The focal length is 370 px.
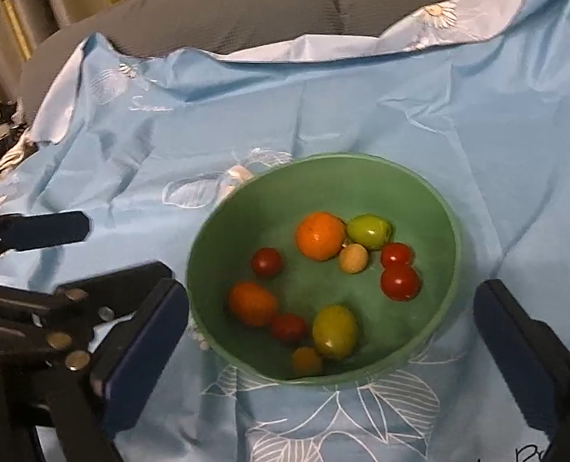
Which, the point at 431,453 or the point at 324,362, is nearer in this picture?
the point at 431,453

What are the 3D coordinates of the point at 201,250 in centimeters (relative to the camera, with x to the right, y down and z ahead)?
(-6.8, 1.7, 29.5)

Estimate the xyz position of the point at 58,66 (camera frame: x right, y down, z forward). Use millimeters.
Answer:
(-510, -329, 628)

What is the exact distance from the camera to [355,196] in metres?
0.334

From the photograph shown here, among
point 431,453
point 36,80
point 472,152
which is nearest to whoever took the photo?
point 431,453

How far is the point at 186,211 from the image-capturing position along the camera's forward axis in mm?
422

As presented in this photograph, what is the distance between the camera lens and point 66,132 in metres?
0.683

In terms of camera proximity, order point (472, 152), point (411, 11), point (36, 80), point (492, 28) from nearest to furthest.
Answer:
point (472, 152) < point (492, 28) < point (411, 11) < point (36, 80)

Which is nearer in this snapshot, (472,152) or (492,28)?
(472,152)

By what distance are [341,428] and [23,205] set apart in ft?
1.994

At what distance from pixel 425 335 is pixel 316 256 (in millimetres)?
149

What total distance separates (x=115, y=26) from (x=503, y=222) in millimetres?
735

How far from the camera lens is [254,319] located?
0.294 metres

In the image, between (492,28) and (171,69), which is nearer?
(492,28)

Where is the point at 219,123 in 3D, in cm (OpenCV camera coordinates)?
(-10.5, -16.5, 55.0)

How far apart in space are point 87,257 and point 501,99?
0.612 metres

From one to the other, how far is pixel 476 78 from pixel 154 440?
22.43 inches

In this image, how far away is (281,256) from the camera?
35.3 centimetres

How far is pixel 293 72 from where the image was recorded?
1.920 ft

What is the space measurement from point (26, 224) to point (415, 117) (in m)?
0.438

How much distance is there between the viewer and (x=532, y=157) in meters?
0.356

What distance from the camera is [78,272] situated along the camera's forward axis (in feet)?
1.370

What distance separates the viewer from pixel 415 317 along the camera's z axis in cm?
27.8
